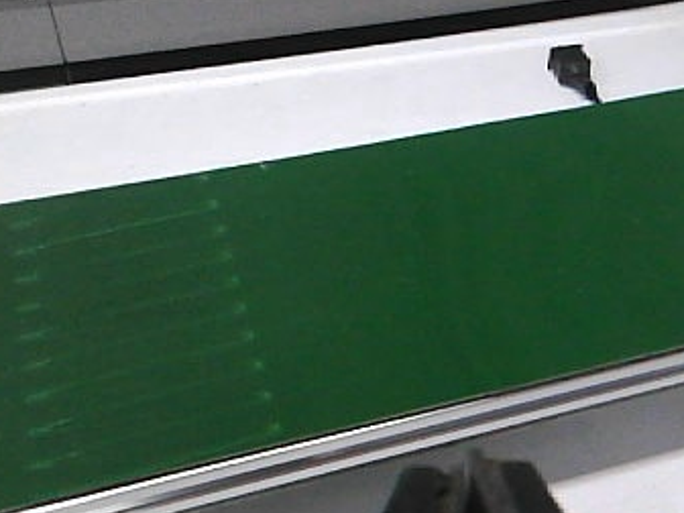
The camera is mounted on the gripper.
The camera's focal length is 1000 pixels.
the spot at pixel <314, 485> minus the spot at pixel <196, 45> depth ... -20.5 cm
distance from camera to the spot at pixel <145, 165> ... 55.3 cm
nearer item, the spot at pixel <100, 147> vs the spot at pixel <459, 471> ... the spot at pixel <459, 471>
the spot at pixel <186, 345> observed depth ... 37.4 cm
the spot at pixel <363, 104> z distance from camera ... 58.8 cm
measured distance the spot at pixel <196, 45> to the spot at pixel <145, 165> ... 9.9 cm
